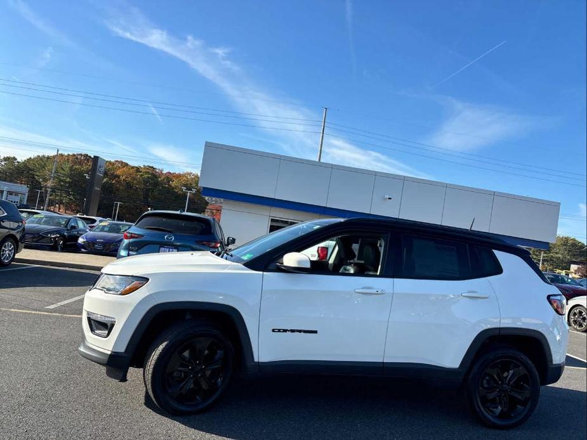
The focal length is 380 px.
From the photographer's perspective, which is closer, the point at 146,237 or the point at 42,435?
the point at 42,435

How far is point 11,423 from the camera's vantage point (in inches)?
107

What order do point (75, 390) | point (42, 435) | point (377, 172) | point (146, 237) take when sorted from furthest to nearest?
1. point (377, 172)
2. point (146, 237)
3. point (75, 390)
4. point (42, 435)

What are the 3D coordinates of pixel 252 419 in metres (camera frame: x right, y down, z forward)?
(-0.34, 1.65, 3.16)

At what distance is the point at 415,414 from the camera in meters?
3.69

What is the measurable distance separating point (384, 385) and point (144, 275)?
2.34 m

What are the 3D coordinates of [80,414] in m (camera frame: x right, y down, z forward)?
(-1.63, 1.49, 2.92)

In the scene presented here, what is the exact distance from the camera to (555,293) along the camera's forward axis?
374 cm

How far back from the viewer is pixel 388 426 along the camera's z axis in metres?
3.36

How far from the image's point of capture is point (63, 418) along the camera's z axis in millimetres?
2842

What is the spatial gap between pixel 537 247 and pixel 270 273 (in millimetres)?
23754

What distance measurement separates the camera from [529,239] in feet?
72.5

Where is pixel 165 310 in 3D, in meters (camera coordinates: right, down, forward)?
(-1.00, 0.71, 2.98)

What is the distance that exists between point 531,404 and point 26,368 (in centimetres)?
478

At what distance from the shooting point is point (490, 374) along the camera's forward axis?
355cm

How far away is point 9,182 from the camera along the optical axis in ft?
79.9

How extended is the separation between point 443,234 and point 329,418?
1.98 metres

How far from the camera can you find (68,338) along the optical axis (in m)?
4.65

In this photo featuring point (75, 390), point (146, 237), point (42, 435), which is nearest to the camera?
point (42, 435)

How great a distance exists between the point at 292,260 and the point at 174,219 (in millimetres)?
4398

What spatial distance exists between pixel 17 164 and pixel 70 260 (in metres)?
19.0

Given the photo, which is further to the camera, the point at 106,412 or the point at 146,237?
the point at 146,237

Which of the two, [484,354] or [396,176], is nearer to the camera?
[484,354]
